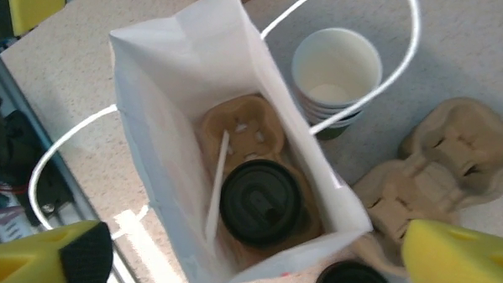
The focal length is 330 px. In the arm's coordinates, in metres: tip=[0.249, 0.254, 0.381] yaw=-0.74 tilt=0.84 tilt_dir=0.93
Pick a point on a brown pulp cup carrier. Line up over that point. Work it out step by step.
Brown pulp cup carrier: at (459, 165)
Spot straight below the gripper: (283, 240)
Offset right in the image ≈ 0.212 m
Offset up in the image ≈ 0.081 m
Image right, in the arm's axes = (cos(yaw), sin(yaw)) = (cos(-0.74), sin(-0.74)) = (0.738, -0.674)
Image up, in the arm's axes = (-sin(yaw), cos(yaw)) = (0.674, 0.738)
Move = offset right * image right + offset up * image up = 0.212 * (0.738, -0.674) + 0.081 * (0.674, 0.738) = (0.211, -0.083) m
Target = tip + move = (0.249, 0.254) + (0.211, -0.083) = (0.460, 0.171) m
Distance to move = sqrt(0.211^2 + (-0.083)^2) = 0.227 m
Lined up already (within 0.02 m)? 0.227 >= 0.02, so no
